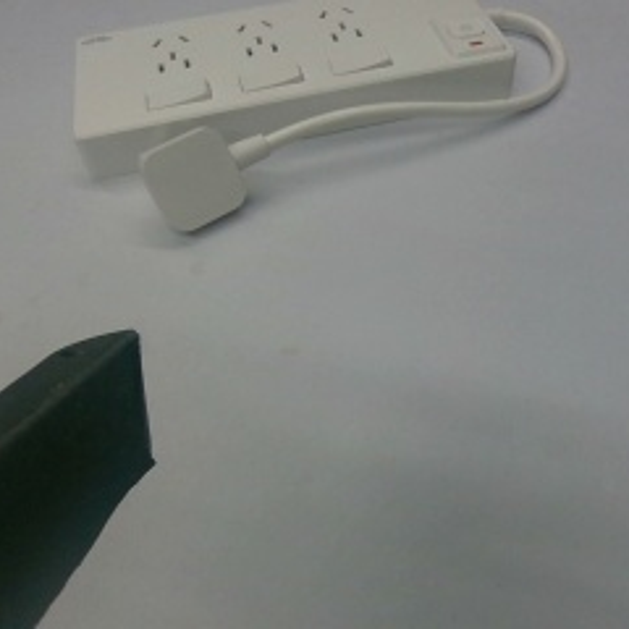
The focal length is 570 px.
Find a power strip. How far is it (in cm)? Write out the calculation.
Pixel: (239, 72)
Edge pixels: (75, 110), (505, 38)
Size in pixels = √((505 - 75)² + (110 - 38)²) = 436 px
Actual size ≈ 20.9 cm
Depth = focal length · actual size / size in pixels = 570 · 20.9 / 436 = 27.3 cm
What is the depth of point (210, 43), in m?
0.290
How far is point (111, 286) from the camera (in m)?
0.232
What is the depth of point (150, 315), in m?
0.223
